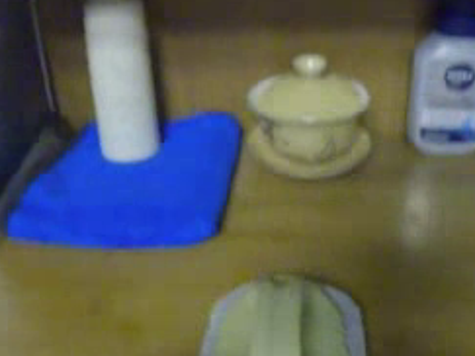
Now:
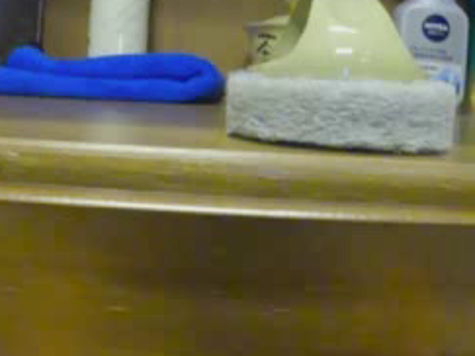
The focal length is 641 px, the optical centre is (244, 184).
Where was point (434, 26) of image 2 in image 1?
[458, 75]
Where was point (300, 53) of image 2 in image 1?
out of view
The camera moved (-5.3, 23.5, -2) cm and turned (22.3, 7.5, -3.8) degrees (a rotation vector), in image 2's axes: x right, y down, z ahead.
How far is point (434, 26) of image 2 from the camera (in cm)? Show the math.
Match in image 1: (458, 75)
Lens distortion: too large to triangulate
Depth by eye ~ 47.0 cm
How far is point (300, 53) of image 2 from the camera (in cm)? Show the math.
Match in image 1: out of view, so can't triangulate
Depth by eye ~ 19.0 cm
